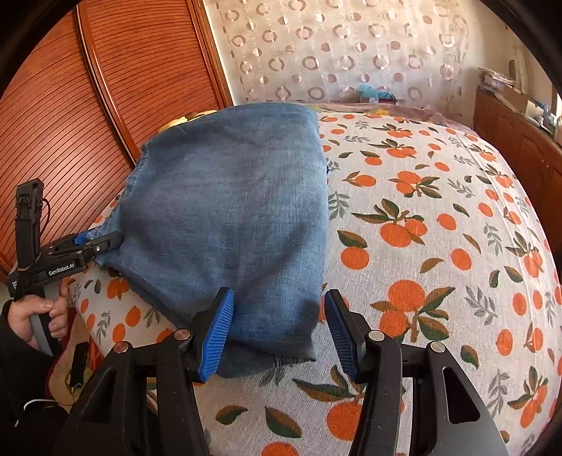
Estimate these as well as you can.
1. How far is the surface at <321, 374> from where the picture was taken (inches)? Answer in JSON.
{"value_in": 4.1}
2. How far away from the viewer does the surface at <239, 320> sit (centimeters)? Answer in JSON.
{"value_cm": 11.3}
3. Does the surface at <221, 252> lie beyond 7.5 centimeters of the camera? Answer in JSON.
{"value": true}
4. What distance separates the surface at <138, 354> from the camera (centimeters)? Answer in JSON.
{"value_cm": 6.4}
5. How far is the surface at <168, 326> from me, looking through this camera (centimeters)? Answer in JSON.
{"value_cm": 13.3}
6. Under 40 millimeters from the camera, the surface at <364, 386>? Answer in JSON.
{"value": false}
